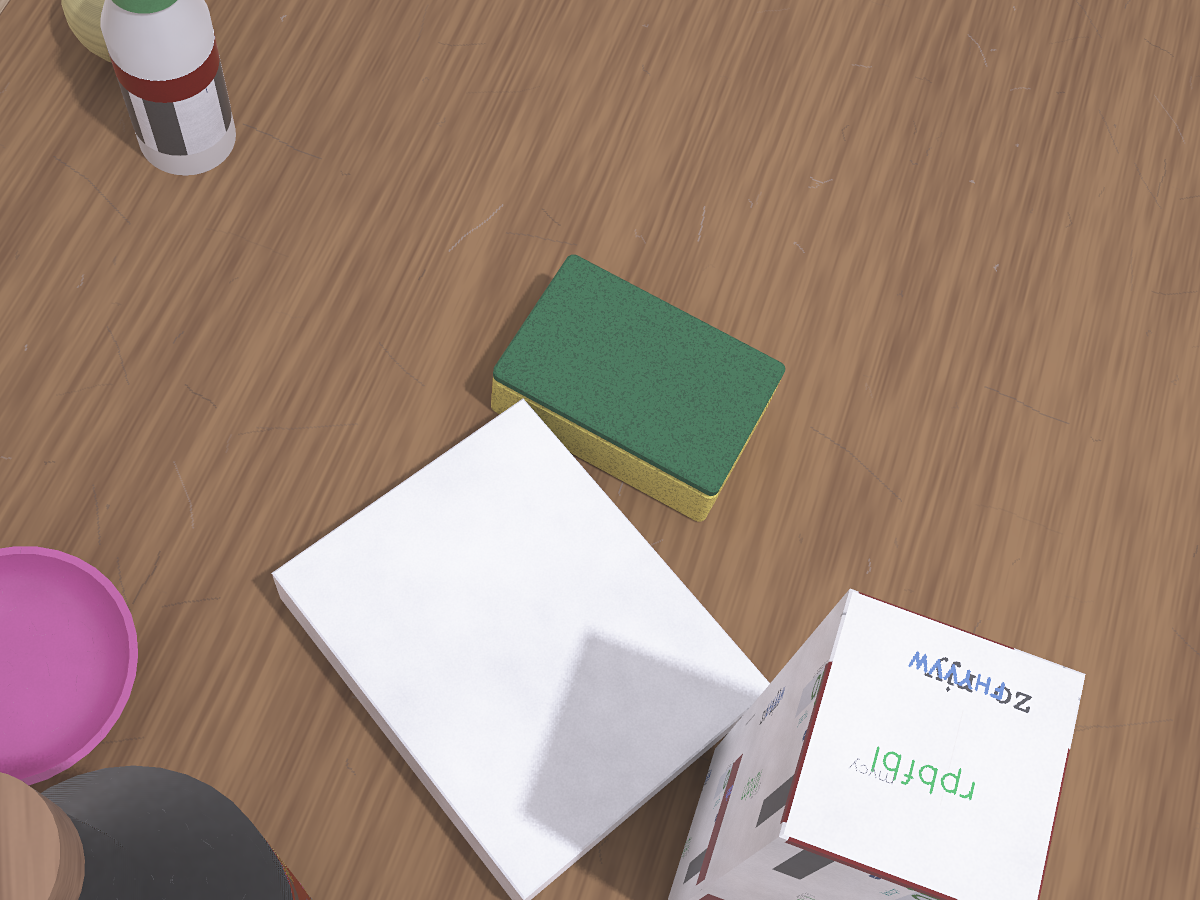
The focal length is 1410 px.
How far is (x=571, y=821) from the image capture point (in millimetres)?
500

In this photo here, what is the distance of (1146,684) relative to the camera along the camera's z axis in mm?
577

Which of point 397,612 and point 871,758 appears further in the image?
point 397,612

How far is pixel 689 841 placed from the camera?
1.710 ft

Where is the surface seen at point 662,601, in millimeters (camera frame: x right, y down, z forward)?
(24, 58, 536)

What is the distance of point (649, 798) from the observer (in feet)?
1.744

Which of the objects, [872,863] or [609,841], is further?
[609,841]

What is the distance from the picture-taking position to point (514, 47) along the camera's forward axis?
2.214 feet

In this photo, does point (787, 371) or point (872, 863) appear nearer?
point (872, 863)

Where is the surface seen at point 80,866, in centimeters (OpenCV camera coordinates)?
(-8.8, 7.1, 23.9)

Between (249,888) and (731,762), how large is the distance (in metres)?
0.201

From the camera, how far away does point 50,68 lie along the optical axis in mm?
644

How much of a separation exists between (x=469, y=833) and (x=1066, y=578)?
271 millimetres

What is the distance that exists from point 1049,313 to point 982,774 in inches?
13.67

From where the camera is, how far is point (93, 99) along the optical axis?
63.9 centimetres

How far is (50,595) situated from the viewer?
53.9 cm

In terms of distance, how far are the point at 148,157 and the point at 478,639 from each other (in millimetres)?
273
